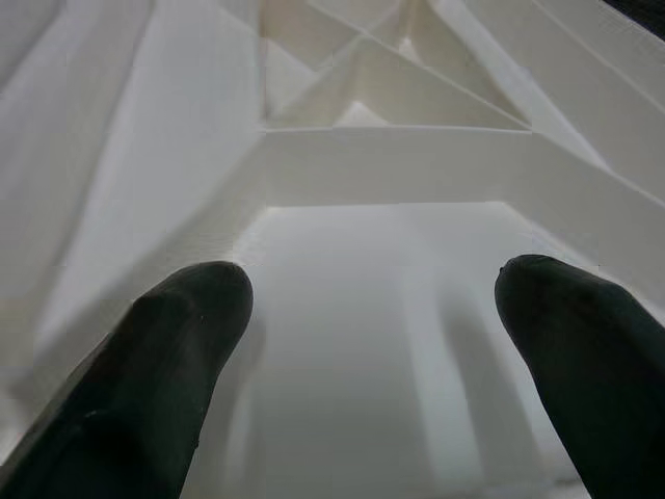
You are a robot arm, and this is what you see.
The spot at pixel x=259, y=429 appears at a camera distance of 112 millimeters.
A straight line from the spot at pixel x=278, y=254 to the spot at pixel x=328, y=233 would be 20 millimeters long.
Between the spot at pixel x=122, y=367 and the spot at pixel x=328, y=233, the one that lies farther from the camera is the spot at pixel x=328, y=233.
The distance between the camera and the spot at pixel x=278, y=254 comes out to 145 millimeters.
The depth of the spot at pixel x=579, y=381 is 75 millimeters.
The depth of the spot at pixel x=244, y=184 is 148 millimeters.
